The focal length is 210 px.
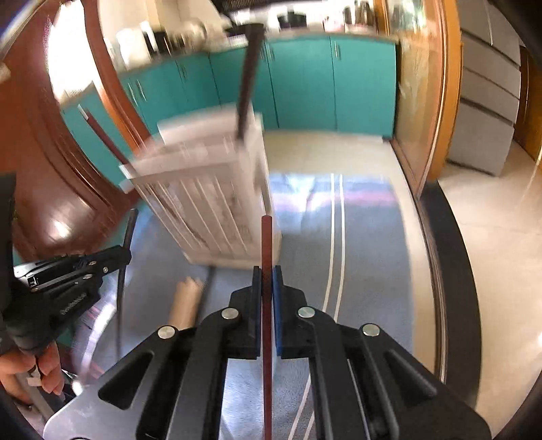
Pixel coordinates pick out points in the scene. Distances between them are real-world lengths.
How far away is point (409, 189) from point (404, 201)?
0.12 metres

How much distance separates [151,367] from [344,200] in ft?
0.96

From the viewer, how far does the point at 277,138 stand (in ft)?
4.74

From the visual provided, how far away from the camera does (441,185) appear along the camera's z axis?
2.915ft

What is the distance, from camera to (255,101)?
130.1cm

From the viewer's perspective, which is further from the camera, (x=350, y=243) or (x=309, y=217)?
(x=309, y=217)

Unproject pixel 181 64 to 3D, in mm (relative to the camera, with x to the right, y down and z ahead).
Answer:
(-506, -907, 885)

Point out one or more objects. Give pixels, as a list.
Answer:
- reddish-brown chopstick (266, 243)

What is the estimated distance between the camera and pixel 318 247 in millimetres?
249

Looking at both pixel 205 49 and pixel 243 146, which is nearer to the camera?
pixel 243 146

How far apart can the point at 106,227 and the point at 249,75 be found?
288 mm

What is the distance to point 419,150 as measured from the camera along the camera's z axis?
782 mm

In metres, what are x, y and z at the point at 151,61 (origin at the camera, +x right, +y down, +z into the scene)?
(-0.578, -0.791, 0.685)

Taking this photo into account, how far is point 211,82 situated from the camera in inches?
47.01

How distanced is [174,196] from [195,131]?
0.08m

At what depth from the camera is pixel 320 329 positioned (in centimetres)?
6.7

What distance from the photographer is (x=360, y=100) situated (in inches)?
43.32

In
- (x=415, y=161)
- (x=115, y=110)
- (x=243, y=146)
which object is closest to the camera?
(x=243, y=146)
